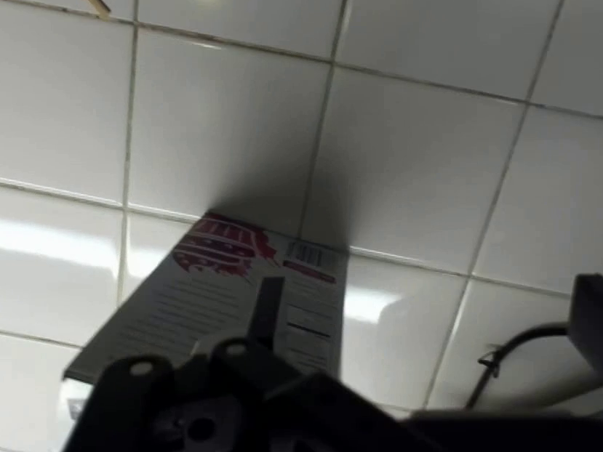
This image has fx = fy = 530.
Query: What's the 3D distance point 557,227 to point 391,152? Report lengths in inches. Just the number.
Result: 4
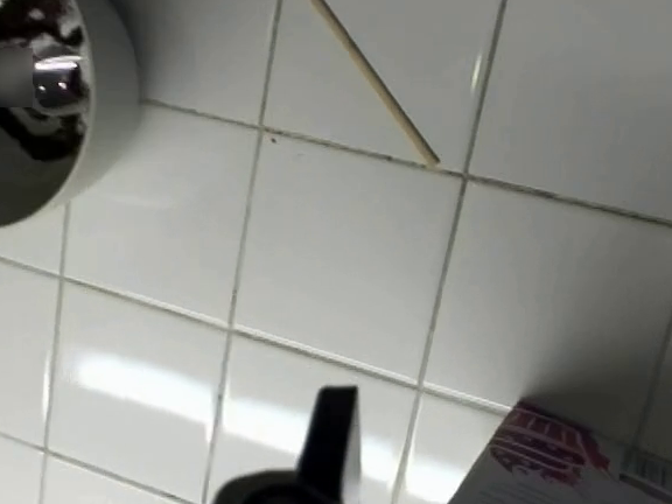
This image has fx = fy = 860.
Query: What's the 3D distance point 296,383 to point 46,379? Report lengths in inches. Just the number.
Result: 7
